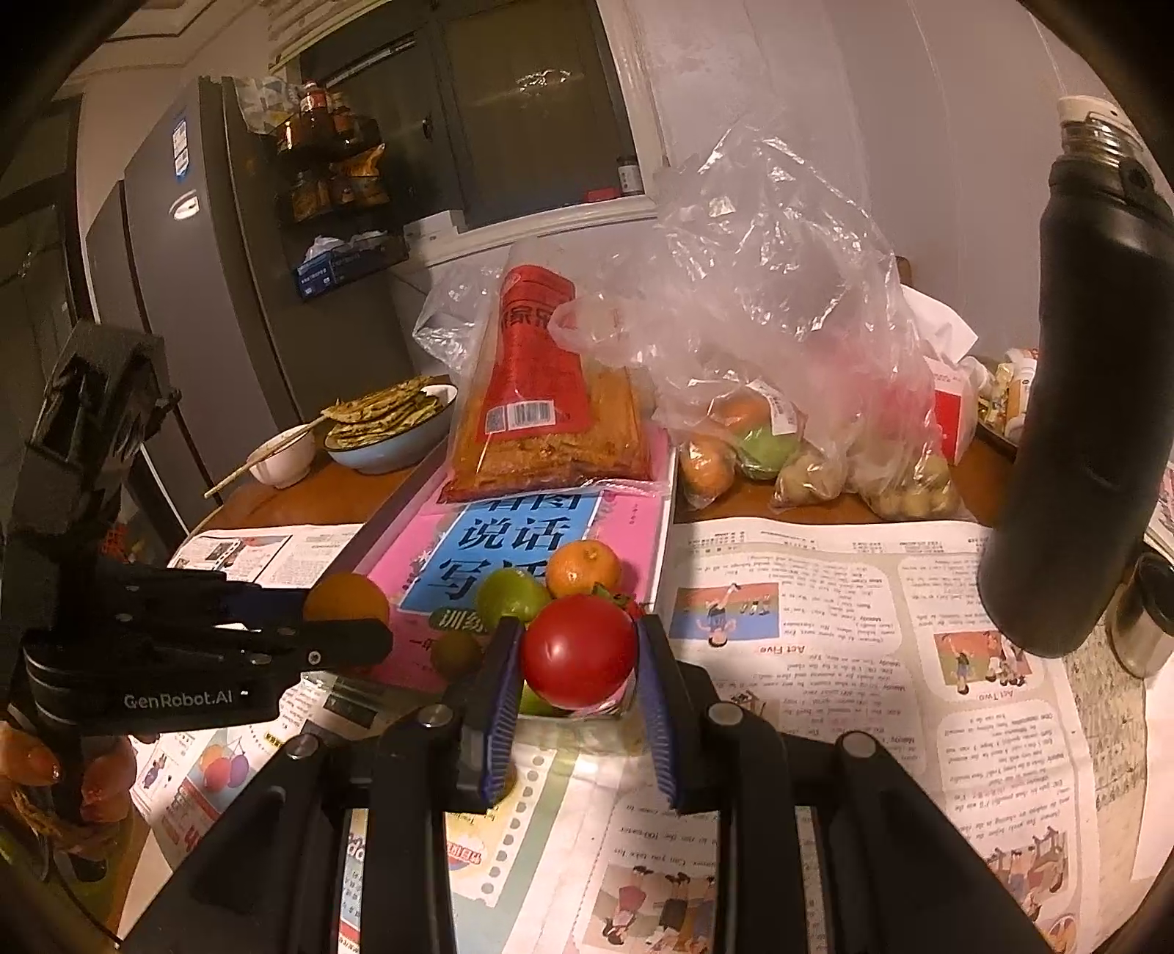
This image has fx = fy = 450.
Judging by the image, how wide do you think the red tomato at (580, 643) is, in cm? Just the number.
2.8
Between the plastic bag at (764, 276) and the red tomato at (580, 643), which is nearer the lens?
red tomato
